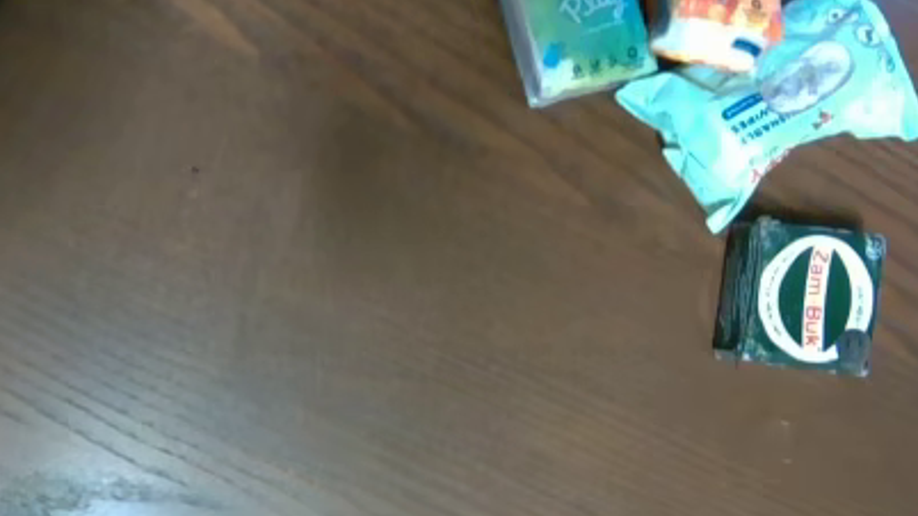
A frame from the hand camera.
true width of the dark green packet (millimetres): 65
the dark green packet z distance from camera (millimetres): 323
